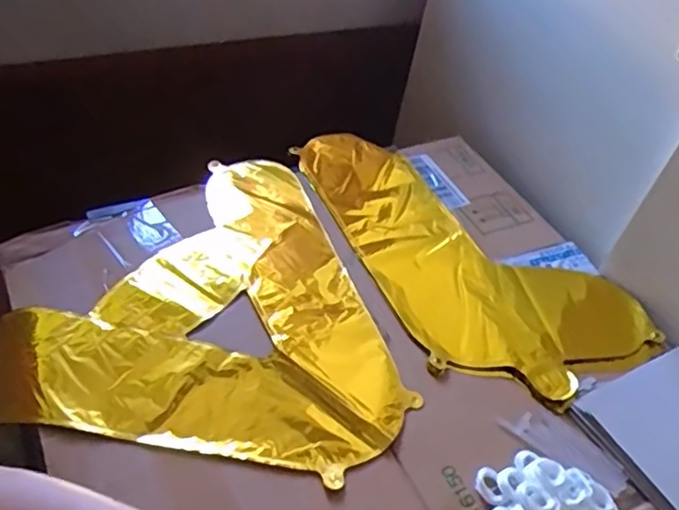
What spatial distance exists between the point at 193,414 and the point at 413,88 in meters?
0.78

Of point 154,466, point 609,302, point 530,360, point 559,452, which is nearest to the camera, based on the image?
point 154,466

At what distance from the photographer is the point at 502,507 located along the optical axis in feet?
1.63

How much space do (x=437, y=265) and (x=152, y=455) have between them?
34.1 cm

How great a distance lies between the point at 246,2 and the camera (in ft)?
3.65

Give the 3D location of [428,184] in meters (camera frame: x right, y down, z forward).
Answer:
(0.108, -0.087, 0.785)

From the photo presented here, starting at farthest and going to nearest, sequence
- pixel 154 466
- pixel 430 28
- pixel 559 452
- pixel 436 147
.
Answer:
pixel 430 28, pixel 436 147, pixel 559 452, pixel 154 466

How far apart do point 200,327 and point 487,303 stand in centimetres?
28.6

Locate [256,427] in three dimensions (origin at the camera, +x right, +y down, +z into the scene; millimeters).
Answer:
(-68, 141, 517)

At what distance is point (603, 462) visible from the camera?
546 millimetres

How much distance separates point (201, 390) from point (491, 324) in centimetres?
28.6

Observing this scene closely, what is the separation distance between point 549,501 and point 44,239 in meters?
0.52

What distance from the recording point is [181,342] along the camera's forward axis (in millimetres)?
561

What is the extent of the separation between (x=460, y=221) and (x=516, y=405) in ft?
0.80

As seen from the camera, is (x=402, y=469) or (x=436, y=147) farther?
(x=436, y=147)

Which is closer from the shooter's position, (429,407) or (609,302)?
(429,407)

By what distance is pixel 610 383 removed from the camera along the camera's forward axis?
608 mm

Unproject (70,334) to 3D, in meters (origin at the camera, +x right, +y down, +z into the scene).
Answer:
(-0.238, 0.070, 0.551)

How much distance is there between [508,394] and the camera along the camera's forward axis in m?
0.57

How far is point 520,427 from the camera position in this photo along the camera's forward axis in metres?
0.56

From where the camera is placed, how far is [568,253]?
0.74 m

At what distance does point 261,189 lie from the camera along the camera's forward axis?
738mm
